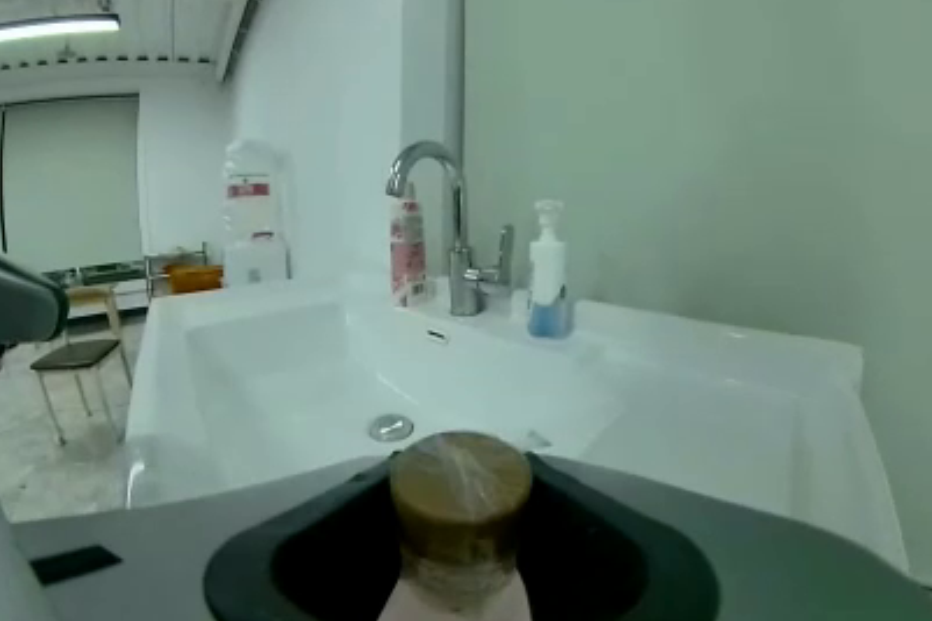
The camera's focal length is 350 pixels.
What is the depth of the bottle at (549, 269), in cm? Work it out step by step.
Real span ≈ 16.1 cm
Edges: (549, 201), (549, 336)
Span in the image = 336 - 201 = 135 px
Distance from the camera = focal length × real span / span in the image = 350 × 16.1 / 135 = 41.7 cm
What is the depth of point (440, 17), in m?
0.73
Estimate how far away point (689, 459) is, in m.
0.22
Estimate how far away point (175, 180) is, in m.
3.33
